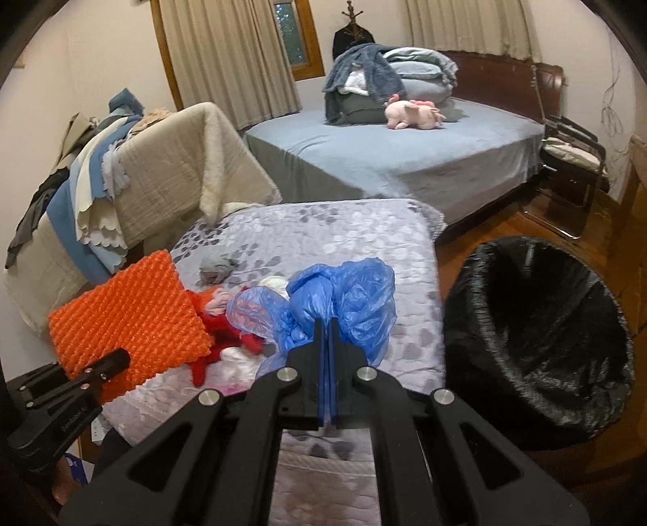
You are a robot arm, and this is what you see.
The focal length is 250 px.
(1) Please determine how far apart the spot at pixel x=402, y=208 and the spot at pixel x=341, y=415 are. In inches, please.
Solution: That's roughly 18.0 inches.
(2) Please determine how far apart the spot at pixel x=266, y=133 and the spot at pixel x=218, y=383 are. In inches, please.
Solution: That's roughly 67.2 inches.
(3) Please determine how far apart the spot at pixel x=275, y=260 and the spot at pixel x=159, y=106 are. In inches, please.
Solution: That's roughly 98.3 inches.
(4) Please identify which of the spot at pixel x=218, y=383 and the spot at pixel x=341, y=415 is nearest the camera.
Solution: It looks like the spot at pixel x=341, y=415 is nearer.
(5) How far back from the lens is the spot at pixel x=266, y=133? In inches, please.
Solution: I'd say 61.3 inches.
